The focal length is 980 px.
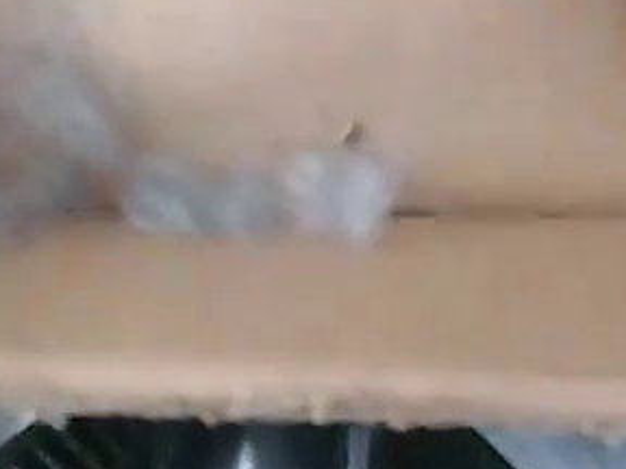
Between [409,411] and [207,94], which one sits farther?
[207,94]

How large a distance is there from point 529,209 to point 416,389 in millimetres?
45

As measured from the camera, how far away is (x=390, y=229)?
12.4 cm

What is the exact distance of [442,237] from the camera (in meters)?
0.121

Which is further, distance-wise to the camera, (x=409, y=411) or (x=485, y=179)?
(x=485, y=179)

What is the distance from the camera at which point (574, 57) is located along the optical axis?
119mm

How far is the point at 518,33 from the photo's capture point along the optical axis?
11.9cm

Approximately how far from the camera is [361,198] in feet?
0.412

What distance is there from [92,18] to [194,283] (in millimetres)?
41

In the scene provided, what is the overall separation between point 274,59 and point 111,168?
1.08 inches

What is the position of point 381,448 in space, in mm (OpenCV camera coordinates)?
(8, 24, 114)

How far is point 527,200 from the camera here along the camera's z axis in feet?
0.410

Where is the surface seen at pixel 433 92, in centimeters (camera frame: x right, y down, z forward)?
(1.5, -1.8, 12.3)

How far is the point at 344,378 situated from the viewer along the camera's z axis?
8.9cm

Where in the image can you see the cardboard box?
[433,313]

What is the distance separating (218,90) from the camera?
0.128 metres

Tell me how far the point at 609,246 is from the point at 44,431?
6.8 centimetres
